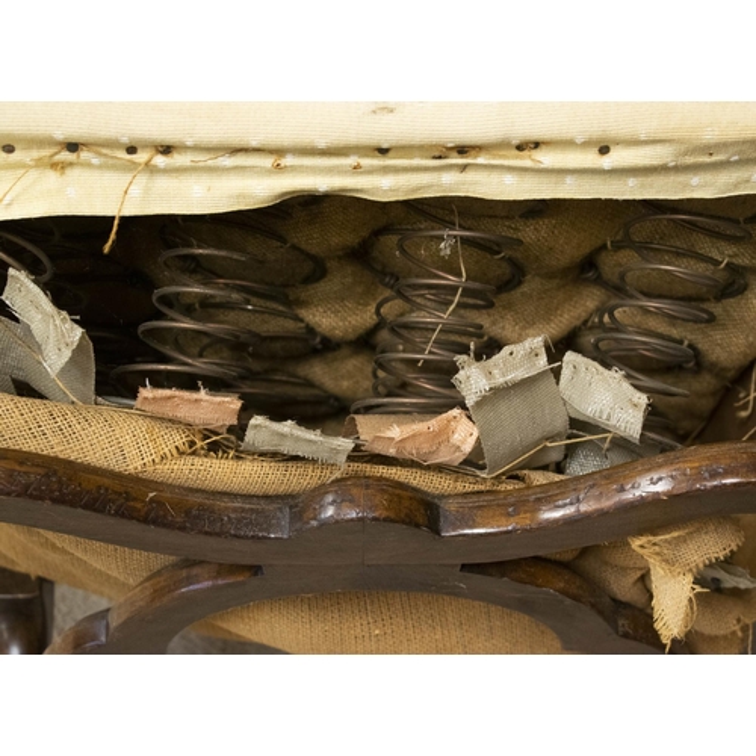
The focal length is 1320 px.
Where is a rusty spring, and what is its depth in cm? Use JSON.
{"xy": [224, 337], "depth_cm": 79.4}
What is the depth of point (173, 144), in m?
0.635
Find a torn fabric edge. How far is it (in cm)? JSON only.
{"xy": [514, 405], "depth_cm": 71.9}
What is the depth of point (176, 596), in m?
0.724
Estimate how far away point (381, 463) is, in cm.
73.1
